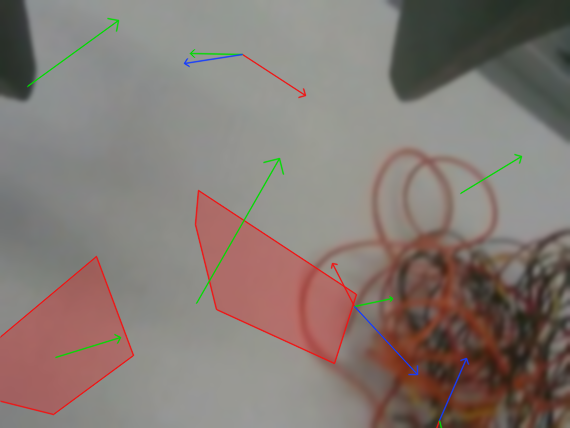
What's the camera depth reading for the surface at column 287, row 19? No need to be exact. ~30 cm
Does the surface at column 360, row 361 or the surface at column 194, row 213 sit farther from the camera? The surface at column 360, row 361
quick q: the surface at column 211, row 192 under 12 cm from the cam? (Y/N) N
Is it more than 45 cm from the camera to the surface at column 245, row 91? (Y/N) N
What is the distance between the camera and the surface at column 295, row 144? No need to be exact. ~30 cm
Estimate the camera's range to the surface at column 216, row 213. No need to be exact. ~27 cm
